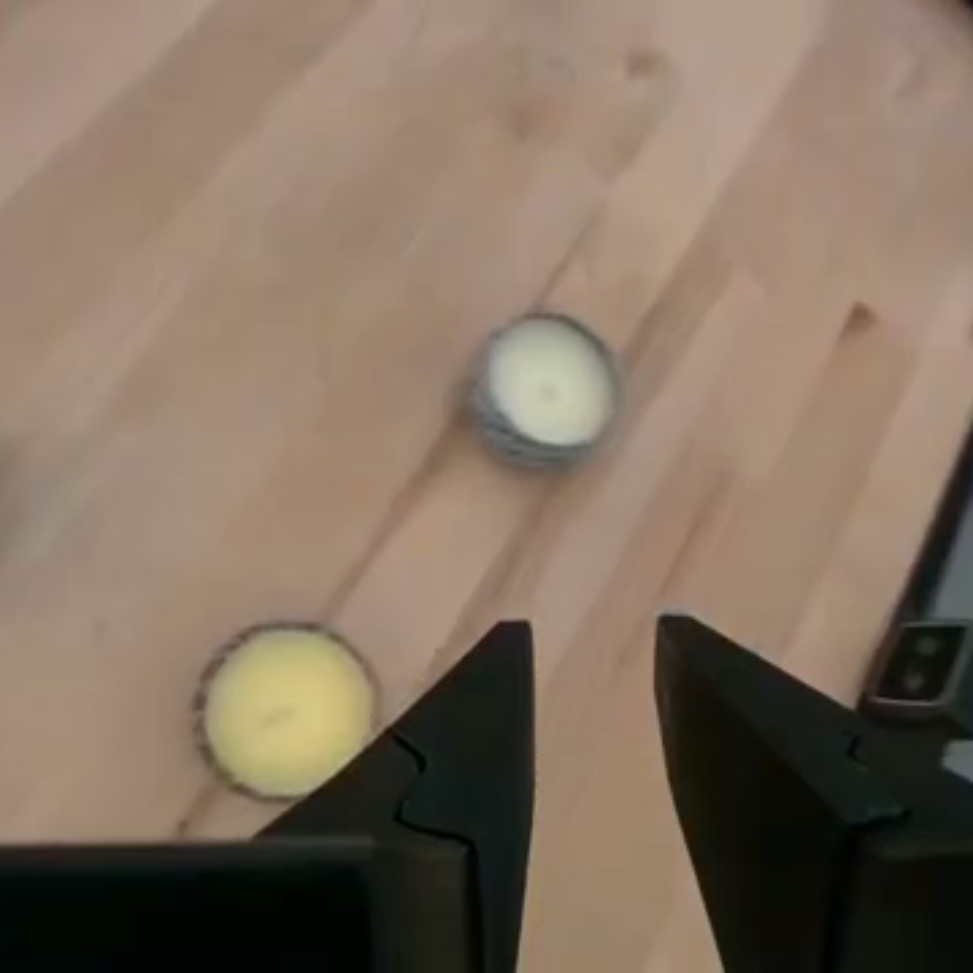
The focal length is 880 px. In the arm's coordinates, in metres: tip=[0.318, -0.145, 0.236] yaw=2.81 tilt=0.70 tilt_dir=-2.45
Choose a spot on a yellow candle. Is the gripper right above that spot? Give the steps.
Yellow candle: at (287, 709)
Where the gripper would land: (293, 683)
Offset right in the picture ≈ -0.001 m
Offset up in the picture ≈ -0.009 m
Picture right, in the arm's axes = (cos(yaw), sin(yaw)) = (cos(2.81), sin(2.81)) = (-0.946, 0.326)
Picture up, in the arm's axes = (-sin(yaw), cos(yaw)) = (-0.326, -0.946)
Move = offset right × picture right + offset up × picture up = -0.001 × (-0.946, 0.326) + (-0.009) × (-0.326, -0.946) = (0.004, 0.008) m
New position = tip + move = (0.318, -0.145) + (0.004, 0.008) = (0.322, -0.137) m
Length of the move = √(0.004² + 0.008²) = 0.009 m
Lined up (within 0.02 m)? 0.009 < 0.02, so yes
